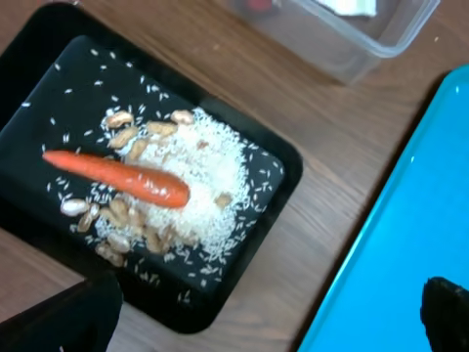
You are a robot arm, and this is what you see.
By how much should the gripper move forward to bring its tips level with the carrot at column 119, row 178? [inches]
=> 7.2 in
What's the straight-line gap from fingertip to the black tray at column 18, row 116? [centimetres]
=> 32.6 cm
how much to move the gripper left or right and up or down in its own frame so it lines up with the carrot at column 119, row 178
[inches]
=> 5.4 in to the left / 2.1 in down
